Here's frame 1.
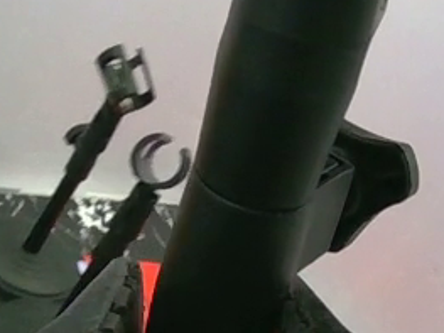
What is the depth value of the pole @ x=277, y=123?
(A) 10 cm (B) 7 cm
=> A
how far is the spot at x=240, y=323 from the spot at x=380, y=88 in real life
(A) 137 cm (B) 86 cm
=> B
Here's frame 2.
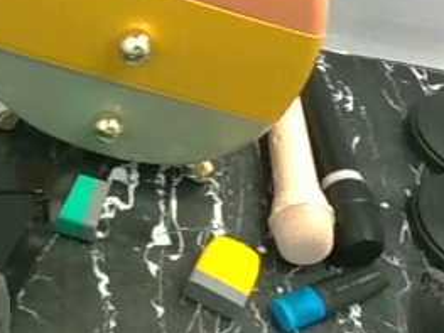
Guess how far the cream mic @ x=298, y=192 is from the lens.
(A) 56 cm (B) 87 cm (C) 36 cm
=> A
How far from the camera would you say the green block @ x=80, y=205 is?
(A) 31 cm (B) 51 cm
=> B
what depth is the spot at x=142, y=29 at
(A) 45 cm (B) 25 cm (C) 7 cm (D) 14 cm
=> A
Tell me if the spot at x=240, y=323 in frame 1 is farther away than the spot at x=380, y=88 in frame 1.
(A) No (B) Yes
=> A
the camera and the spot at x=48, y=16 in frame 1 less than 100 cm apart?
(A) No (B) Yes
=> B
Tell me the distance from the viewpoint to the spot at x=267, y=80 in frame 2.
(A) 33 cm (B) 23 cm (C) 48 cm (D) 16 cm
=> C
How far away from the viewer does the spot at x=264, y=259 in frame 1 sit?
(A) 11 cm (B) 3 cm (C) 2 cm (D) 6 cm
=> A
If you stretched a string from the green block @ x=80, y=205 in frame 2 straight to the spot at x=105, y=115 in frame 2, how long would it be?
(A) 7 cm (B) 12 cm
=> A
